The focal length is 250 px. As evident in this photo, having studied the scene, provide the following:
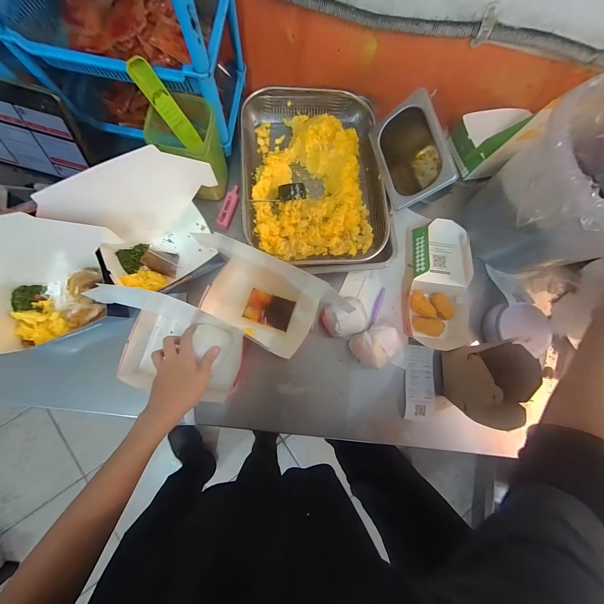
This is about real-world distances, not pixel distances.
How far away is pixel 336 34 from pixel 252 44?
0.588ft

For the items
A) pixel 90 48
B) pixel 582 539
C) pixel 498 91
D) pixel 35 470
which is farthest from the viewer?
pixel 35 470

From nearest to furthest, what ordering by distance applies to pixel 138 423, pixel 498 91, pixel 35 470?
pixel 138 423
pixel 498 91
pixel 35 470

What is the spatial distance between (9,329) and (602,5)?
1077mm

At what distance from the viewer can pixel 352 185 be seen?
1.721 feet

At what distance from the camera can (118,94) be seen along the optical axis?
0.493 m

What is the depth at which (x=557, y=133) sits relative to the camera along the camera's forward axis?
347 mm

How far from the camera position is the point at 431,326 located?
1.644ft

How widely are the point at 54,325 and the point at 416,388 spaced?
2.197 feet

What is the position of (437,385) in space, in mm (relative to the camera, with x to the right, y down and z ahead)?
(260, 162, 490)

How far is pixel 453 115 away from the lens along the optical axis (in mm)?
595

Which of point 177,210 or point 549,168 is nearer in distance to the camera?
point 549,168

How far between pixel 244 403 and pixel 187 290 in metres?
0.239

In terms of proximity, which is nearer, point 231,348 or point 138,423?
point 138,423

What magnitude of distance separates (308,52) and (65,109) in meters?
0.464

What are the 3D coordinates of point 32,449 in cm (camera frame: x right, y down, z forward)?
(-126.8, 69.5, 120.0)

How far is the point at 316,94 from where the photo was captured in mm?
533

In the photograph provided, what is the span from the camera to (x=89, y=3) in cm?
37.7

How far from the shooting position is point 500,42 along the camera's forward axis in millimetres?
460

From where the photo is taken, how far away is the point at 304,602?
1.751 feet

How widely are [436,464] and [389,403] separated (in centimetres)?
112.5

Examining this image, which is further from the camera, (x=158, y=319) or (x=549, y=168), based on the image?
(x=158, y=319)

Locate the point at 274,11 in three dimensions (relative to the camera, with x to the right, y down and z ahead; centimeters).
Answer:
(-5.2, -53.5, 46.9)
